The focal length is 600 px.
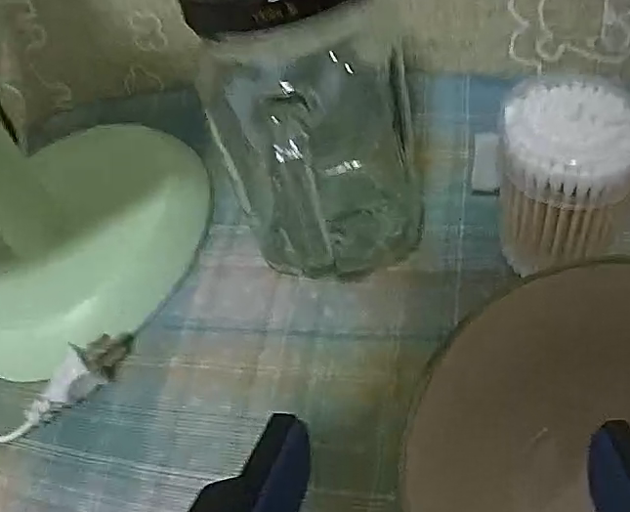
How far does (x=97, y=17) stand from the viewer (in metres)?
0.343

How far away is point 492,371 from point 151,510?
14.9cm

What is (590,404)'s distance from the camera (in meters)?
0.163

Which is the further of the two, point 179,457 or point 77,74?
point 77,74

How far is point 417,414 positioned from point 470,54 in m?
0.232

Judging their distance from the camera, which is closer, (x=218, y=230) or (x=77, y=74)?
(x=218, y=230)

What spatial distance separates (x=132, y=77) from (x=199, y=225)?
142 mm

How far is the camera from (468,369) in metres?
0.156

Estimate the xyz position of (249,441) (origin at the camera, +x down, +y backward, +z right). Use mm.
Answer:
(72, -229, -28)

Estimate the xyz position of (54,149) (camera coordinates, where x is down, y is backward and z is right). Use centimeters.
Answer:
(-6.7, -35.6, -17.0)

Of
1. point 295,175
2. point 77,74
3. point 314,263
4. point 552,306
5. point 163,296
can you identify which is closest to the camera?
point 552,306

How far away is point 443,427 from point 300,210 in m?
0.102

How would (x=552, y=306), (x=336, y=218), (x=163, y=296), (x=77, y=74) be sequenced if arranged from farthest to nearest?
(x=77, y=74)
(x=163, y=296)
(x=336, y=218)
(x=552, y=306)

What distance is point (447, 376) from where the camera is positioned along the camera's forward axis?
0.505 feet

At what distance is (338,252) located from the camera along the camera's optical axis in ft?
0.813

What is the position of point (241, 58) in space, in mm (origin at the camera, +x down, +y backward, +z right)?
(-62, -184, -25)

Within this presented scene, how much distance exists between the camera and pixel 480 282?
0.816 ft

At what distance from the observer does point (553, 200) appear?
199mm

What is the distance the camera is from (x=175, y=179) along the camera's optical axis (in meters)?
0.311

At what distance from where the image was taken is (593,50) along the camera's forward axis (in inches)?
11.30

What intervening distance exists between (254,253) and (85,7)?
7.96 inches

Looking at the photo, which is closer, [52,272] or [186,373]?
[186,373]

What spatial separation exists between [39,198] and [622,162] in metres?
0.271
